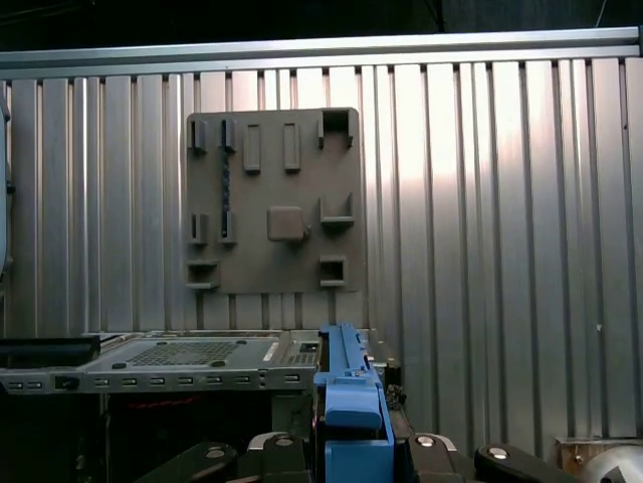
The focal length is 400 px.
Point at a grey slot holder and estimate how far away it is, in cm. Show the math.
Position in the image: (273, 176)
Opposite edges: (273, 111), (277, 292)
Span in the image = sqrt((277 - 273)^2 + (292 - 111)^2) = 181 px
Physical span: about 21.4 cm
Distance = focal length * physical span / span in the image = 400 * 21.4 / 181 = 47.3 cm
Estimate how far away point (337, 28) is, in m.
1.278
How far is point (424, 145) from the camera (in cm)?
47.5
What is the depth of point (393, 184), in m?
0.474
